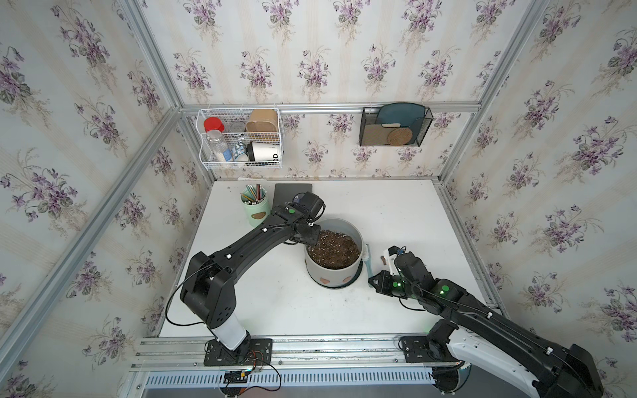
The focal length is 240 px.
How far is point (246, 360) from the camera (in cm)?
72.7
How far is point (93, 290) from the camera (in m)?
0.620
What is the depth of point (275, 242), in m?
0.551
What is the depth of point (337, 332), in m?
0.786
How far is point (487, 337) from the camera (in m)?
0.503
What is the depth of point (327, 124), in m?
1.060
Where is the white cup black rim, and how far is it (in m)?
(255, 152), 0.949 m
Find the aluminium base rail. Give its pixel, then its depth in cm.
(296, 363), 73.7 cm
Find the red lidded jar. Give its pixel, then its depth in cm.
(212, 122), 93.8 cm
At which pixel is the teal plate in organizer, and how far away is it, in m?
(404, 114), 0.938 m
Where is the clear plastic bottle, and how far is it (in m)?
(216, 140), 0.859 m
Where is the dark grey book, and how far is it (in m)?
(283, 192), 1.135 m
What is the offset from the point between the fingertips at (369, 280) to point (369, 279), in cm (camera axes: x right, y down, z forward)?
0.0, -0.5, -0.6
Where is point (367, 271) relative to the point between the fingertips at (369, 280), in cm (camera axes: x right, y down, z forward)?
0.1, -2.2, 2.6
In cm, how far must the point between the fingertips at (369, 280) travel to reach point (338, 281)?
10.0
